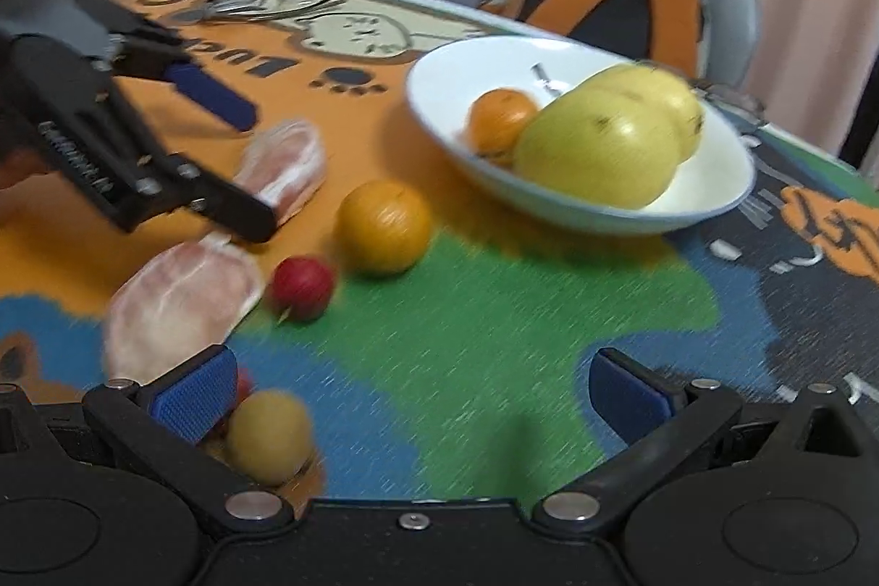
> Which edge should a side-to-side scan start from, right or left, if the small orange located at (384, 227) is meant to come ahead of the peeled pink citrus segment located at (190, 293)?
right
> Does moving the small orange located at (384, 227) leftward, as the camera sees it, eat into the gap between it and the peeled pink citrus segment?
yes
